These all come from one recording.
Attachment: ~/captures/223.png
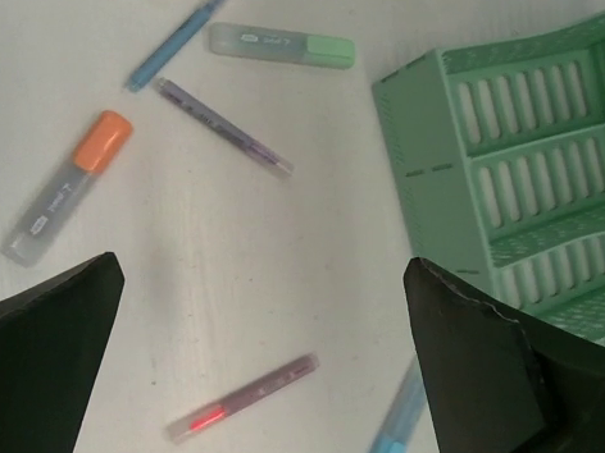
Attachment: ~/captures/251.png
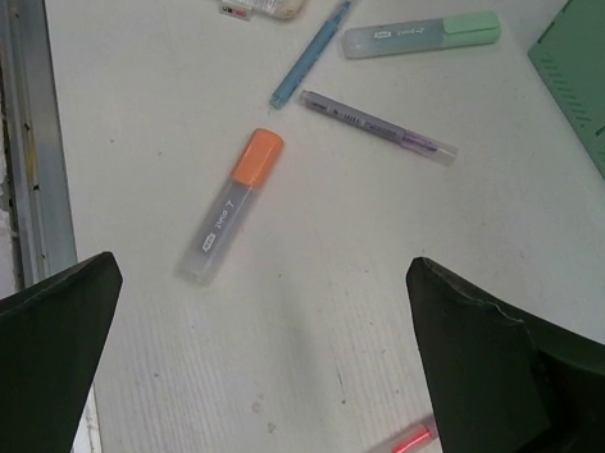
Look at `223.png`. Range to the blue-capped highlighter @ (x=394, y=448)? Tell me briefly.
The blue-capped highlighter @ (x=394, y=448) sits 15.9 in from the camera.
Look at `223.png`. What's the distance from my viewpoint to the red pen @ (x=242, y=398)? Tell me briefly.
The red pen @ (x=242, y=398) sits 14.5 in from the camera.
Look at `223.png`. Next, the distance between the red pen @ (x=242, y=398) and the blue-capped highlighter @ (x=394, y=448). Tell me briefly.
The 3D distance between the red pen @ (x=242, y=398) and the blue-capped highlighter @ (x=394, y=448) comes to 5.2 in.
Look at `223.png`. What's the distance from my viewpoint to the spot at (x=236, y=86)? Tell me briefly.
The spot at (x=236, y=86) appears at a camera distance of 15.1 in.
